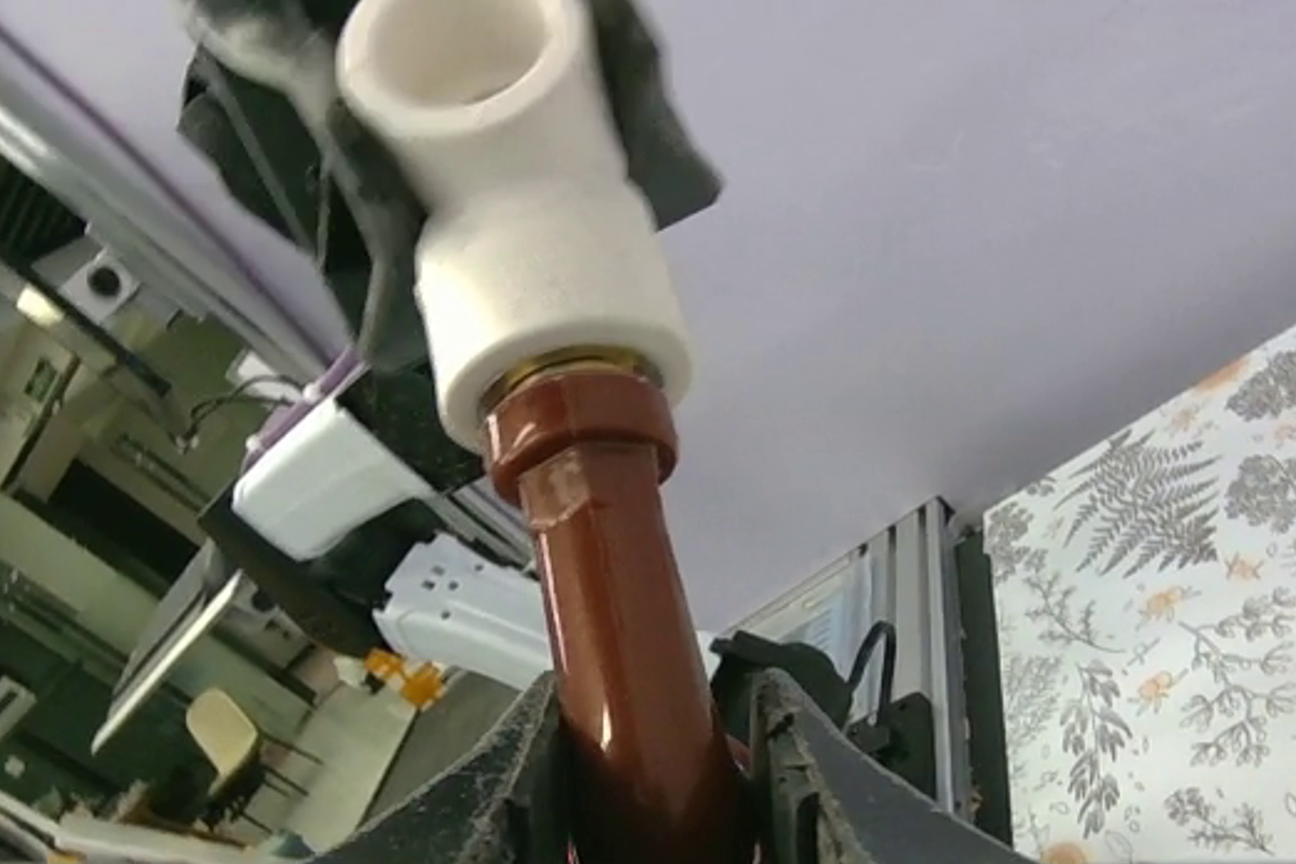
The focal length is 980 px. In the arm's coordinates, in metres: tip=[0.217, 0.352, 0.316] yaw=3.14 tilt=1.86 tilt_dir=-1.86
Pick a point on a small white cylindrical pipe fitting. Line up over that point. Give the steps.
Small white cylindrical pipe fitting: at (470, 70)
Where the gripper would land: below the picture
Offset right in the picture ~ 0.040 m
Offset up in the picture ~ 0.023 m
Picture right, in the arm's axes = (cos(yaw), sin(yaw)) = (cos(3.14), sin(3.14)) = (-1.000, 0.002)
Picture up, in the arm's axes = (-sin(yaw), cos(yaw)) = (-0.002, -1.000)
Move = offset right * picture right + offset up * picture up = 0.040 * (-1.000, 0.002) + 0.023 * (-0.002, -1.000) = (-0.040, -0.023) m
New position = tip + move = (0.217, 0.352) + (-0.040, -0.023) = (0.177, 0.329) m
Length of the move = sqrt((-0.040)**2 + (-0.023)**2) = 0.046 m
Lined up already (within 0.02 m)? 0.046 >= 0.02, so no
